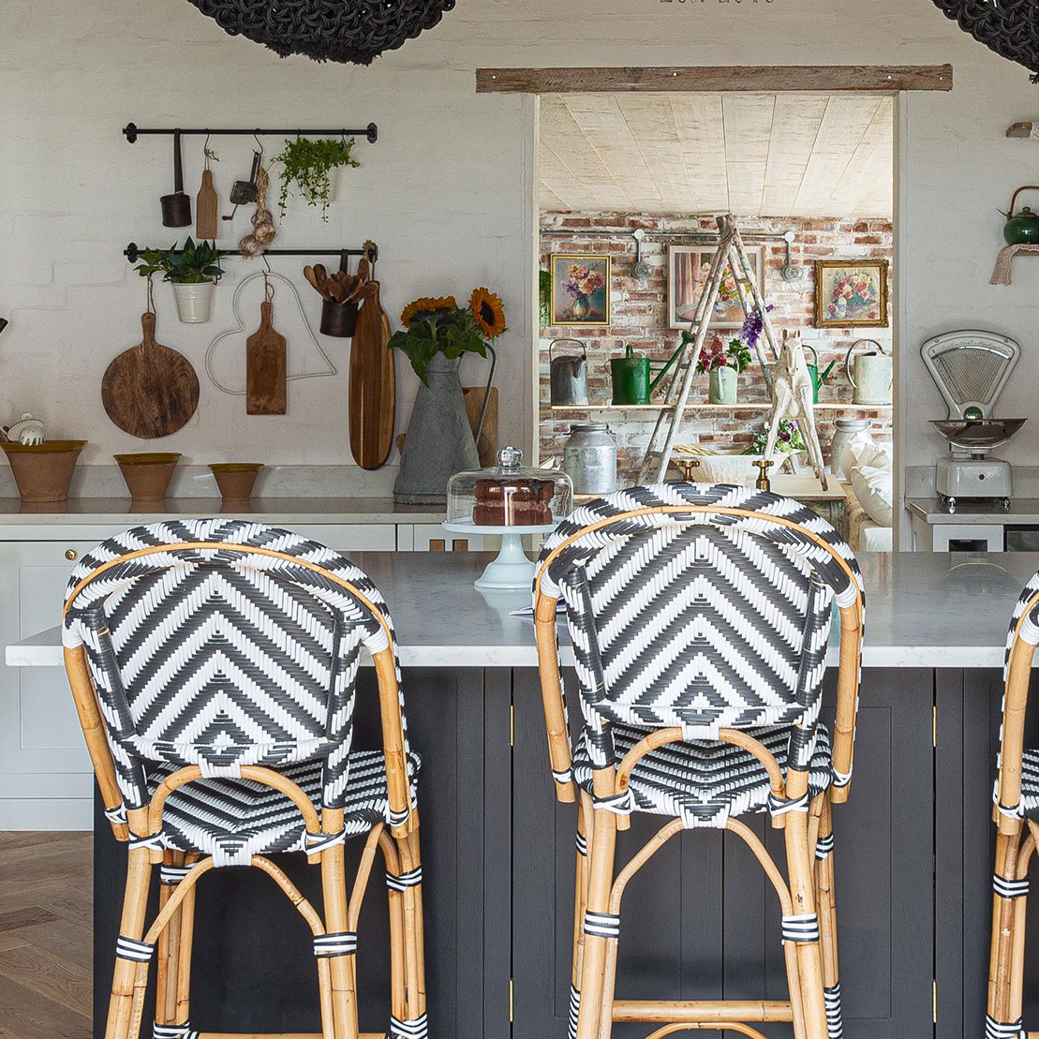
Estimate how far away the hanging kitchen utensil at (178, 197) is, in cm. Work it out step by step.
Edge pixels: (174, 132), (187, 227)
Actual size ≈ 31.9 cm
Size in the image = √((187 − 174)² + (227 − 132)²) = 96 px
Focal length ≈ 1650 px
Distance = focal length × actual size ÷ size in the image = 1650 × 31.9 ÷ 96 = 548.3 cm
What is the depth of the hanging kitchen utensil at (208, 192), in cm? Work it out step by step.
Edge pixels: (207, 143), (207, 239)
Actual size ≈ 32.4 cm
Size in the image = 239 − 143 = 96 px
Distance = focal length × actual size ÷ size in the image = 1650 × 32.4 ÷ 96 = 556.9 cm
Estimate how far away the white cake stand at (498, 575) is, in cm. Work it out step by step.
Edge pixels: (443, 528), (552, 528)
Actual size ≈ 20.1 cm
Size in the image = 552 − 443 = 109 px
Distance = focal length × actual size ÷ size in the image = 1650 × 20.1 ÷ 109 = 304.3 cm
